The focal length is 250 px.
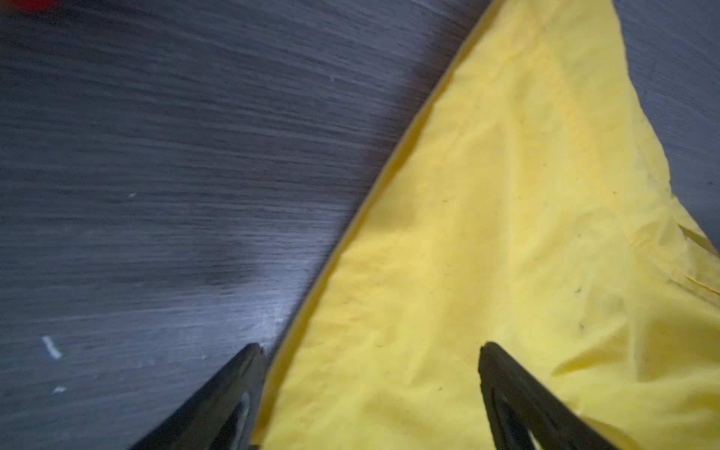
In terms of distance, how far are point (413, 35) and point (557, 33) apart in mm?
81

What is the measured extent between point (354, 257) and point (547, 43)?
147mm

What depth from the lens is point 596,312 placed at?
0.195 meters

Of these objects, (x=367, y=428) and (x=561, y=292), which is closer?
(x=367, y=428)

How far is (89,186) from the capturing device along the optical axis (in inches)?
3.56

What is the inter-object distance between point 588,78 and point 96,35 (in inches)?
9.04

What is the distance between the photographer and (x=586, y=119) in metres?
0.153

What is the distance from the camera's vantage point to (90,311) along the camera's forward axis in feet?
0.322

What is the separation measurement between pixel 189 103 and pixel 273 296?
8.5 cm

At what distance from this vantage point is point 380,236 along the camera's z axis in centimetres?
13.3

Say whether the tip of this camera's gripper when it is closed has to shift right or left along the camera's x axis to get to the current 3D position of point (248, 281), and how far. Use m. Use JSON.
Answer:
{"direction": "left", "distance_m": 0.055}

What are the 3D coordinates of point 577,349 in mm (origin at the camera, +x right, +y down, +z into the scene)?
(165, 97, 198)

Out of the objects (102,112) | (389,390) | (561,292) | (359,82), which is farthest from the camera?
(561,292)

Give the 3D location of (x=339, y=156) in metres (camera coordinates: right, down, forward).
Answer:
(-0.013, -0.027, 0.122)

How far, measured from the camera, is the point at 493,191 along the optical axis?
139 mm

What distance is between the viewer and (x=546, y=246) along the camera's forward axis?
0.534 feet

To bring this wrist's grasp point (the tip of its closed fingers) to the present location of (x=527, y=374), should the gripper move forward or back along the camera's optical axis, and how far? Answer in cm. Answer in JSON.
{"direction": "back", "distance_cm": 1.8}

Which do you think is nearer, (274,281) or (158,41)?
(158,41)

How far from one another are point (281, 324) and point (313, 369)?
0.096ft

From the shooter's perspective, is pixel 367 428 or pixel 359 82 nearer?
pixel 359 82

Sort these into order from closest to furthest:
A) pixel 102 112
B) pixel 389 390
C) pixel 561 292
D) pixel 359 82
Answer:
1. pixel 102 112
2. pixel 359 82
3. pixel 389 390
4. pixel 561 292

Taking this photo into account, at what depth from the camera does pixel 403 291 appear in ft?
0.453

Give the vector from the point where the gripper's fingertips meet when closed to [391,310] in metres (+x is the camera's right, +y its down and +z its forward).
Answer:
(0.014, -0.003, 0.044)

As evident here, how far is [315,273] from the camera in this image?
0.130 m

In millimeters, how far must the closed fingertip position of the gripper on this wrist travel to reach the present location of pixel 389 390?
66

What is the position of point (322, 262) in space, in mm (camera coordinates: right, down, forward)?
(-23, 22, 130)

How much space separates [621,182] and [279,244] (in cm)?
23.0
